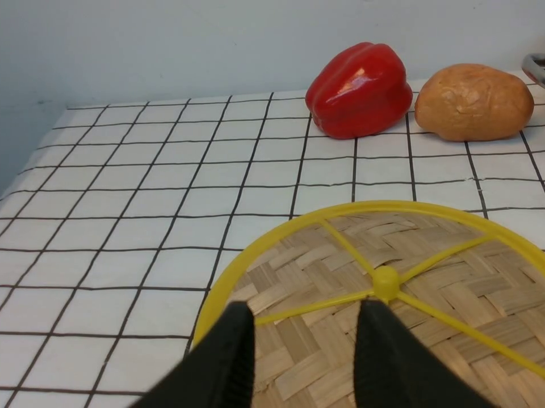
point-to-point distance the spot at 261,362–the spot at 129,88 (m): 0.412
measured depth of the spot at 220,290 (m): 0.317
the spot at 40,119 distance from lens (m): 0.618
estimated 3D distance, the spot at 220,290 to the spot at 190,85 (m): 0.326
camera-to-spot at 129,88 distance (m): 0.584
